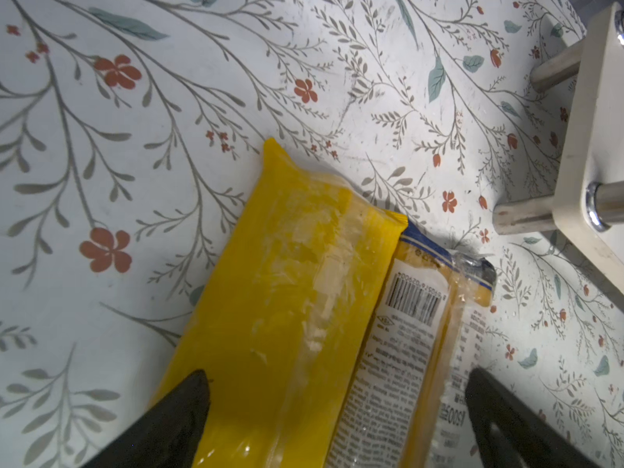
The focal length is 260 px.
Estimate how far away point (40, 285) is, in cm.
10.3
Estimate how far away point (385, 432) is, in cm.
13.5
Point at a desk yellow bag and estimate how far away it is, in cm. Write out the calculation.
Location: (273, 335)
Opposite edges: (204, 290), (356, 356)
Apparent span = sqrt((356 - 204)**2 + (356 - 290)**2) = 166 px
Actual span ~ 7.7 cm
Distance = focal length * actual span / apparent span = 260 * 7.7 / 166 = 12.1 cm
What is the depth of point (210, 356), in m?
0.104
